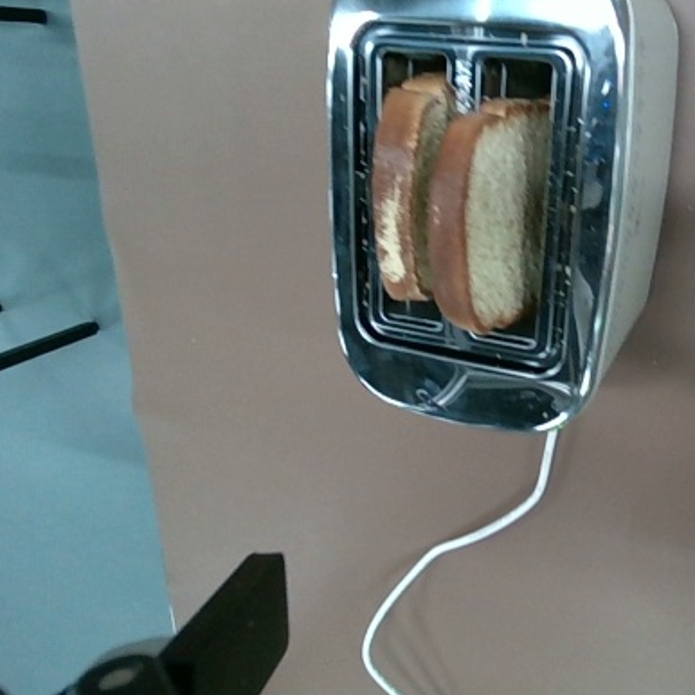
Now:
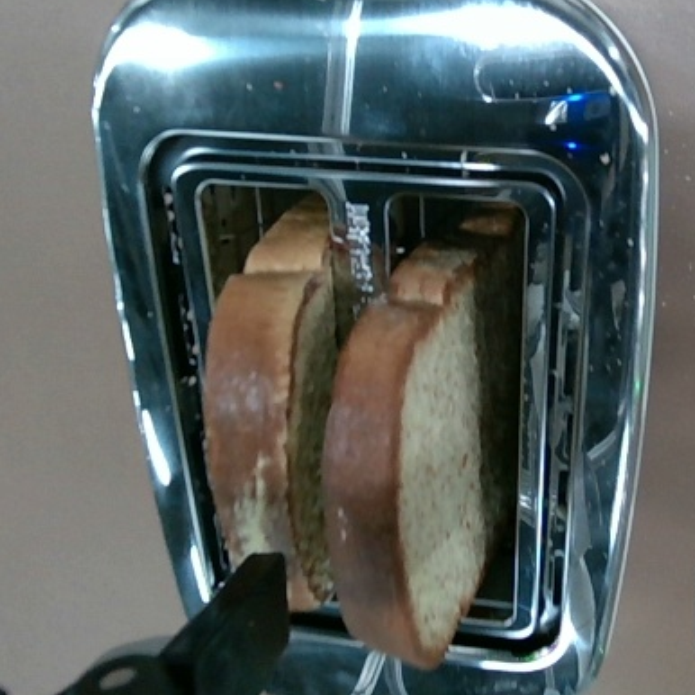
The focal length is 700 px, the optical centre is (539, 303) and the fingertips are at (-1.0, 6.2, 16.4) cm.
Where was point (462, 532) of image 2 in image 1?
[506, 268]
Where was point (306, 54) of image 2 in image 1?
out of view
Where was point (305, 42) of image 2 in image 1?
out of view
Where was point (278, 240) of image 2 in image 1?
[419, 80]
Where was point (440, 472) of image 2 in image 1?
[493, 213]
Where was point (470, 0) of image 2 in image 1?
out of view
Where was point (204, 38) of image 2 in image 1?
out of view
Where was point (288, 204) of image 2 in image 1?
[426, 70]
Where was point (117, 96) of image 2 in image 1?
out of view
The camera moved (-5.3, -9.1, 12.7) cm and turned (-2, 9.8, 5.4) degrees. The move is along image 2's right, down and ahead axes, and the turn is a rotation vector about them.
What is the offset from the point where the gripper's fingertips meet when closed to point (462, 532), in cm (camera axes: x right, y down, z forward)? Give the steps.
Match in image 1: (506, 268)
Lens distortion: small
With the camera's turn undone = (506, 268) rotated by (2, -9.8, -5.4) degrees = (379, 251)
Shift in y = 251 - 532 = -281 px
Pixels from centre = 251 - 303 = -52 px
Depth = (focal length * move down - pixels from centre * move ahead) / shift = (700 * (-9.1) - (-52) * 12.7) / (-281) = (-6370 - (-660.4)) / (-281) = -5709.6 / (-281) = 20.3 cm
Right of the camera = (x - centre x) * depth / focal length = (462 - 539) * 20.3 / 700 = -2.2 cm
Down from the camera = (y - centre y) * depth / focal length = (532 - 303) * 20.3 / 700 = 6.6 cm
From the fingertips = (right, down, depth) - fingertips = (-2.2, 6.6, 20.3) - (-1.0, 6.2, 16.4) = (-1.2, 0.4, 3.9) cm
Is that point where the fingertips would close? no
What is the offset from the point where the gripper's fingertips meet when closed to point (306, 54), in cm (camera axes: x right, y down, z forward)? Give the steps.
Match in image 1: out of view, so can't triangulate
Depth by eye: about 16.7 cm
Right of the camera = (x - centre x) * depth / focal length = (306 - 539) * 16.7 / 700 = -5.6 cm
Down from the camera = (y - centre y) * depth / focal length = (54 - 303) * 16.7 / 700 = -5.9 cm
From the fingertips = (right, down, depth) - fingertips = (-5.6, -5.9, 16.7) - (-1.0, 6.2, 16.4) = (-4.6, -12.1, 0.3) cm
Is that point where the fingertips would close? no
